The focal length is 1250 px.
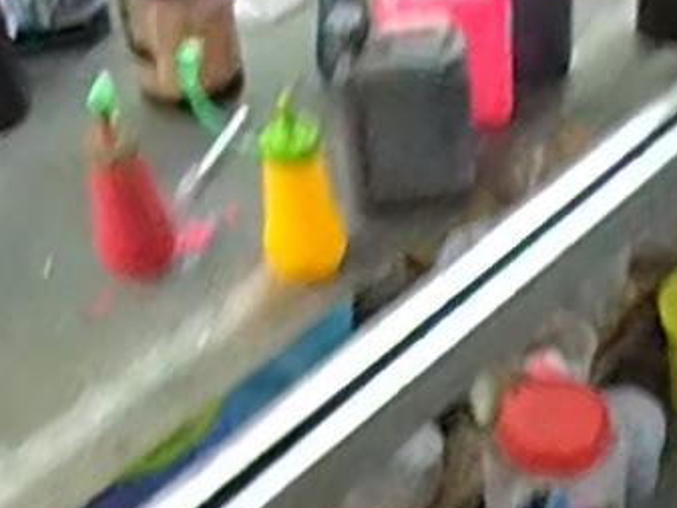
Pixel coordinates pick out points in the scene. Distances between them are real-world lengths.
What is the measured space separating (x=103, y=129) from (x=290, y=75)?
34.3 centimetres

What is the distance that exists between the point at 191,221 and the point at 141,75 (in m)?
0.183

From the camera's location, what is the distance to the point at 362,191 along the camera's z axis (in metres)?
1.026

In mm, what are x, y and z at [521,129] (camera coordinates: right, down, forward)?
(160, -109, 1100)

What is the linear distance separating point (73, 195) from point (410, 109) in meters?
0.295

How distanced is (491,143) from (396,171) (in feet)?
0.415

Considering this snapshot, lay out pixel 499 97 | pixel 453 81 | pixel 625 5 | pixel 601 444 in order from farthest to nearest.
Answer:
pixel 601 444, pixel 625 5, pixel 499 97, pixel 453 81

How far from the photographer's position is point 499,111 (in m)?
1.081

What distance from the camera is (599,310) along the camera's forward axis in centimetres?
167.1

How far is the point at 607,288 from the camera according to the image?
167.2 centimetres

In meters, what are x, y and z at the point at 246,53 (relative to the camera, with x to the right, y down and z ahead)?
(-0.091, -0.197, 1.242)

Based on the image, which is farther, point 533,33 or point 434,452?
point 434,452

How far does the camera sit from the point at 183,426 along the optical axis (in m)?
0.908

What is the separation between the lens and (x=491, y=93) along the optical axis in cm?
107.2

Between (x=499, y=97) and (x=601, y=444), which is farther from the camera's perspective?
(x=601, y=444)

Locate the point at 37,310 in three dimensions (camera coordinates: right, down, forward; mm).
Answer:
(-234, 44, 969)

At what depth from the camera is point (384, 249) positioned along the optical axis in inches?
41.93

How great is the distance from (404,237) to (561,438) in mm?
529

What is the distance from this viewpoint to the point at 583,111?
1.139m

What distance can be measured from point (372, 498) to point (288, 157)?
2.277 feet

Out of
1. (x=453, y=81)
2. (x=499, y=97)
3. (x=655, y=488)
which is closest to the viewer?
(x=453, y=81)

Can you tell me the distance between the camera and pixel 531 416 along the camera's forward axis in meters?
1.507

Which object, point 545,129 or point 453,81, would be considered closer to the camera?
point 453,81
